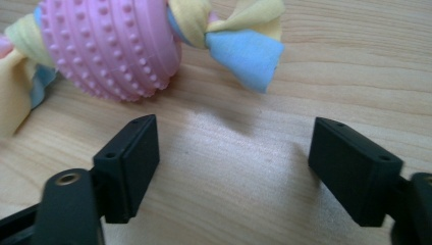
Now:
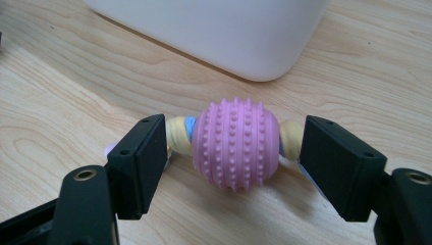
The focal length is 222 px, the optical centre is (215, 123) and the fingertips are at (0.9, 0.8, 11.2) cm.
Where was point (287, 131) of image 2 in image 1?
[181, 2]
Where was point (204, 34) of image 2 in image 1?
out of view
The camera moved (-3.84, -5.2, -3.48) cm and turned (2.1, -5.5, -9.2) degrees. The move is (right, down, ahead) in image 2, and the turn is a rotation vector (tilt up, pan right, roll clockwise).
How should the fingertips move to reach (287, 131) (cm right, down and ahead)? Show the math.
Same point in image 1: (181, 2)
Lens distortion: small
With the camera's turn undone = (181, 2) rotated by (-2.1, 5.5, 9.2) degrees = (221, 11)
Disparity in y = 11 − 131 = -120 px
Pixels from centre = 11 − 123 = -112 px
Depth = (focal length × move down − pixels from centre × move ahead) / disparity = (222 × (-5.2) − (-112) × (-3.48)) / (-120) = (-1154.4 − 389.76) / (-120) = -1544.16 / (-120) = 12.9 cm
Right of the camera = (x − centre x) × depth / focal length = (287 − 215) × 12.9 / 222 = 4.2 cm
Down from the camera = (y − centre y) × depth / focal length = (131 − 123) × 12.9 / 222 = 0.5 cm
Offset = (right, down, depth) − fingertips = (4.2, 0.5, 12.9) − (0.9, 0.8, 11.2) = (3.3, -0.3, 1.7) cm
Between the fingers? no
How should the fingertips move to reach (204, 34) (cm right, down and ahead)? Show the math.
Same point in image 1: out of view, so can't triangulate
Estimated depth ≈ 17.0 cm
Right of the camera = (x − centre x) × depth / focal length = (204 − 215) × 17.0 / 222 = -0.8 cm
Down from the camera = (y − centre y) × depth / focal length = (34 − 123) × 17.0 / 222 = -6.8 cm
Offset = (right, down, depth) − fingertips = (-0.8, -6.8, 17.0) − (0.9, 0.8, 11.2) = (-1.7, -7.6, 5.8) cm
Between the fingers? no
